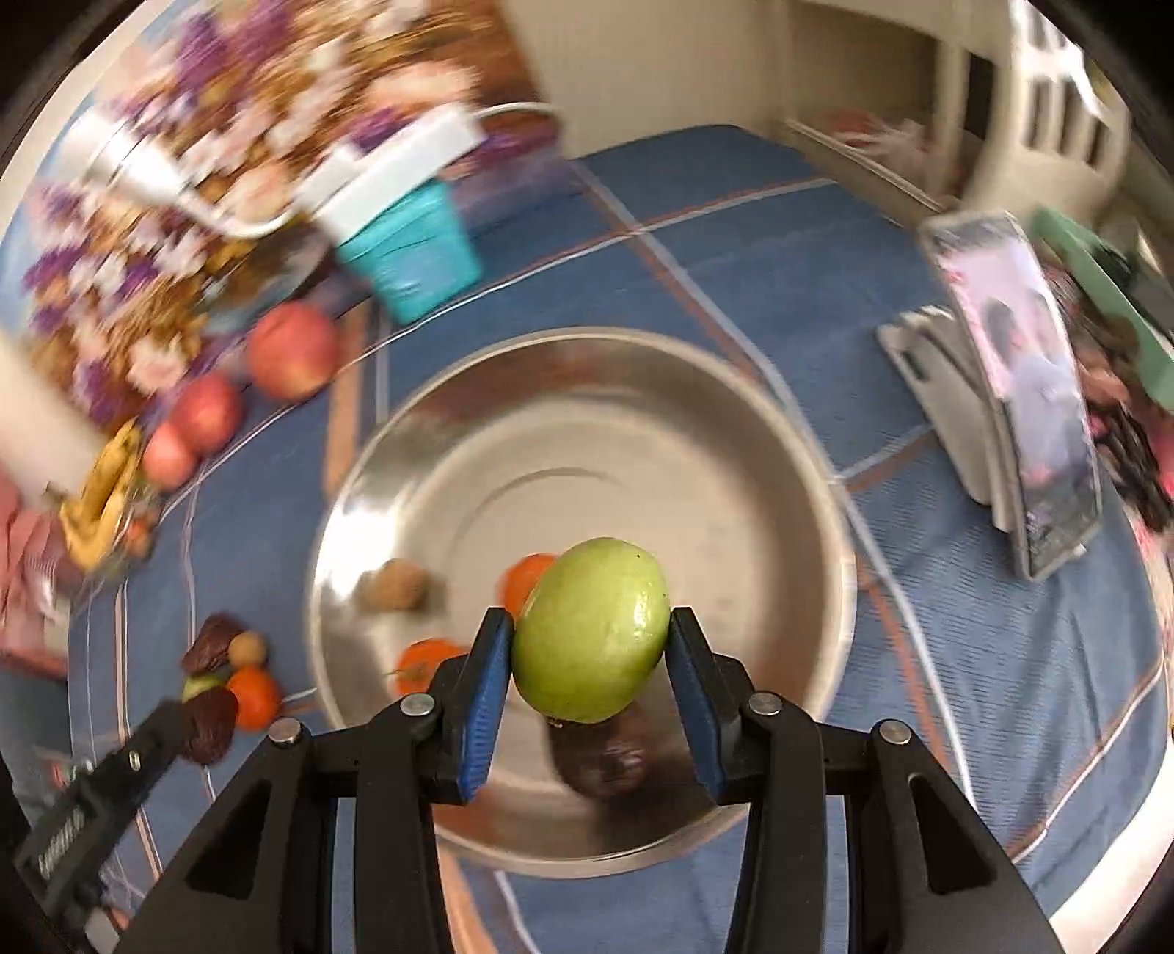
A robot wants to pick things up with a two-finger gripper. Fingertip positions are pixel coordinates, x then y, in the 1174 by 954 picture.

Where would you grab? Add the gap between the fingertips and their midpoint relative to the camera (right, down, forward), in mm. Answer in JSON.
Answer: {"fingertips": [[388, 634], [420, 545]], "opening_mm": 47, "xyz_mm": [-88, 41, 203]}

